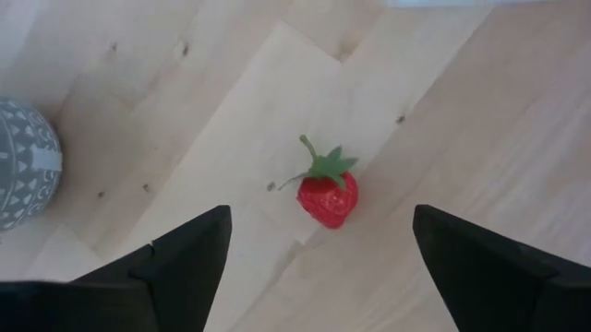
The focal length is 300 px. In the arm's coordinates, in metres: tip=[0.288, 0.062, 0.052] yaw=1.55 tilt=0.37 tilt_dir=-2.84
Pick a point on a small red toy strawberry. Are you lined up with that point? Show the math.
Small red toy strawberry: at (329, 192)
Where the gripper would land: (328, 207)
Offset right in the picture ≈ 0.000 m
Offset up in the picture ≈ 0.007 m
Picture right, in the arm's axes = (cos(yaw), sin(yaw)) = (cos(1.55), sin(1.55)) = (0.021, 1.000)
Picture up, in the arm's axes = (-sin(yaw), cos(yaw)) = (-1.000, 0.021)
Move = offset right × picture right + offset up × picture up = 0.000 × (0.021, 1.000) + 0.007 × (-1.000, 0.021) = (-0.007, 0.000) m
New position = tip + move = (0.288, 0.062) + (-0.007, 0.000) = (0.281, 0.062) m
Distance to move = √((-0.007)² + 0.000²) = 0.007 m
Lined up (within 0.02 m)? 0.007 < 0.02, so yes
